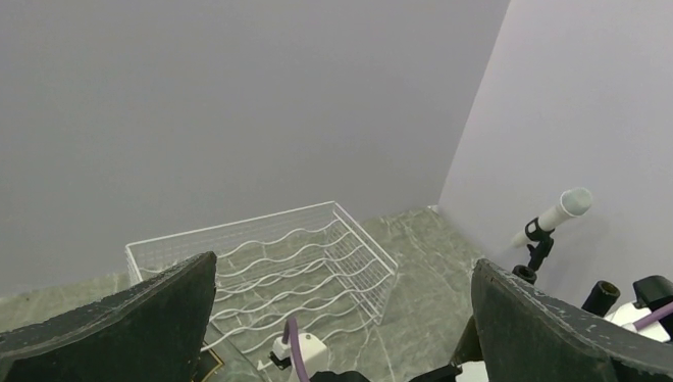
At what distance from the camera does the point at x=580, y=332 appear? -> In this image, the depth of the point at x=580, y=332 is roughly 8.1 cm.
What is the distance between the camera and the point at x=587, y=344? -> From the lens, the point at x=587, y=344 is about 7.4 cm away.
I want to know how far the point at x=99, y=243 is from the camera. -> The z-distance from the camera to the point at x=99, y=243 is 76.5 cm.
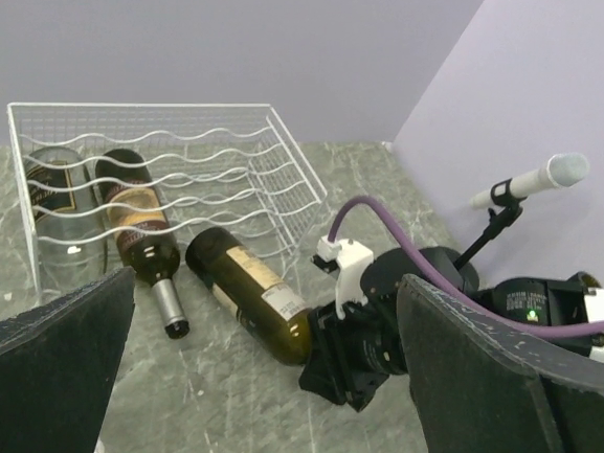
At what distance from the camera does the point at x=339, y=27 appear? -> In this image, the depth of the point at x=339, y=27 is roughly 77.3 cm.
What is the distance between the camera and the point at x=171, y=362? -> From the lens, the point at x=171, y=362 is about 54.9 cm away.
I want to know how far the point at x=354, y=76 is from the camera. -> The z-distance from the camera to the point at x=354, y=76 is 88.0 cm.
